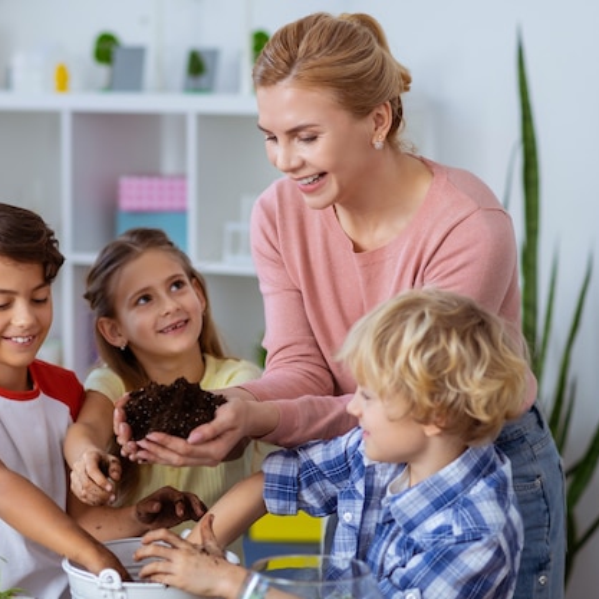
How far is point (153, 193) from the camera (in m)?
3.688
